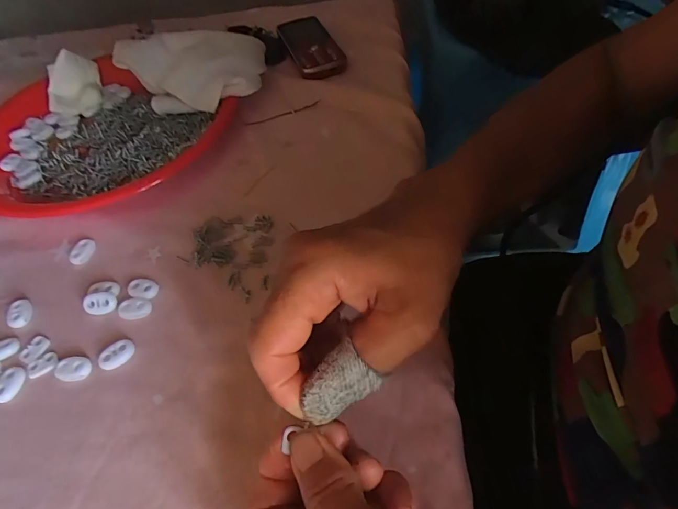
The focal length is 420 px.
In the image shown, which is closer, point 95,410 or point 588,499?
point 588,499

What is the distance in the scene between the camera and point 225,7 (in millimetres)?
995

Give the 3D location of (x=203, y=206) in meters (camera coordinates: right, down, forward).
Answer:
(-0.112, -0.040, 0.347)

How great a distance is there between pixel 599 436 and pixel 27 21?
3.422ft

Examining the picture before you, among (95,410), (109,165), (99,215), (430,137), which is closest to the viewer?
(95,410)

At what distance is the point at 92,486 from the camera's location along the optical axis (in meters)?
0.227

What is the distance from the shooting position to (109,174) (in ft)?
1.245

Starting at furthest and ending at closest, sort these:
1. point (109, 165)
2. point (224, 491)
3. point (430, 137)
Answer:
point (430, 137), point (109, 165), point (224, 491)

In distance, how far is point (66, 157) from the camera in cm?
40.1

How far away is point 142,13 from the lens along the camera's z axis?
1016mm

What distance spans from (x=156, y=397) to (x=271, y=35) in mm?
441

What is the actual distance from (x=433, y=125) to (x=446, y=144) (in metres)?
0.031

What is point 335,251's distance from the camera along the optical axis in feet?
0.589

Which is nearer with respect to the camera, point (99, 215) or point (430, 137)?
point (99, 215)

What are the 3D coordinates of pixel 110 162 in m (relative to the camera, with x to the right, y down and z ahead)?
(-0.208, -0.083, 0.382)

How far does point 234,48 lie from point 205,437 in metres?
0.350

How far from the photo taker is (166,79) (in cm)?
39.1

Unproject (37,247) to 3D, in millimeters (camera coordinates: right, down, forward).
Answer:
(-242, -5, 339)

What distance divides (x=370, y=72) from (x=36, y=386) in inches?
15.60

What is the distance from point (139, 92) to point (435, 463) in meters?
0.457

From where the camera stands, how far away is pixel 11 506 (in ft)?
0.738

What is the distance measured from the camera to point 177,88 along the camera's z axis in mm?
391

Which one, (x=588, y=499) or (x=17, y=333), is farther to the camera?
(x=17, y=333)
